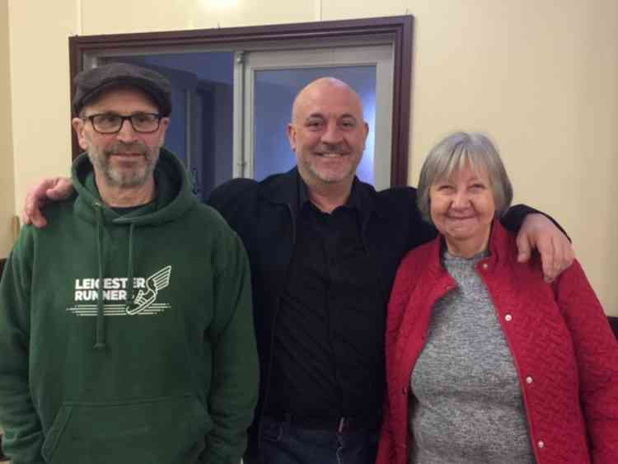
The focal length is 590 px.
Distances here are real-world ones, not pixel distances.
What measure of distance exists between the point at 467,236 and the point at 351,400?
0.54 metres

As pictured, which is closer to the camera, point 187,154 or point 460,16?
point 460,16

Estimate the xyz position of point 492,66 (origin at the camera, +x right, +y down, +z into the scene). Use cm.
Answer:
(76, -68, 244)

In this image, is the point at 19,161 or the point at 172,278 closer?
the point at 172,278

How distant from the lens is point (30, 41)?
3.16m

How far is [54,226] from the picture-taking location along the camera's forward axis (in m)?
1.37

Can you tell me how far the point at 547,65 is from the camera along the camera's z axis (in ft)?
7.76

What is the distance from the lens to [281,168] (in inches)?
123

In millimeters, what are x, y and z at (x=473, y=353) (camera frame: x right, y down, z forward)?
(371, 273, 1332)

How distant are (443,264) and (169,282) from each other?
2.19ft

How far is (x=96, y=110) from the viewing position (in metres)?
1.36

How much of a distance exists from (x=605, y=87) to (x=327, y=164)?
1338 millimetres

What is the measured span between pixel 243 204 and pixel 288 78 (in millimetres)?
1404

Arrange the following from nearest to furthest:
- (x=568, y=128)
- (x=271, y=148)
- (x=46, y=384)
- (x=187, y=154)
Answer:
(x=46, y=384)
(x=568, y=128)
(x=271, y=148)
(x=187, y=154)

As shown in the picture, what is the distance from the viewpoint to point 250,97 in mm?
3025

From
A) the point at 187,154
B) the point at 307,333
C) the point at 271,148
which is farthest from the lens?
the point at 187,154

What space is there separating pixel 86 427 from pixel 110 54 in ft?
7.58

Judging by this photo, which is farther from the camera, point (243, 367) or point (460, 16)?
point (460, 16)

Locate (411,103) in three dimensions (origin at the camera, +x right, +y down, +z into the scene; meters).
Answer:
(0.44, -0.56, 2.55)

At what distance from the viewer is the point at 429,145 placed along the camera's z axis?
257 cm

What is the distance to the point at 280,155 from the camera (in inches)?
122

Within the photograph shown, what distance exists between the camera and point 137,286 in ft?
4.37

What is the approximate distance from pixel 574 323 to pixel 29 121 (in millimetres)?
2964
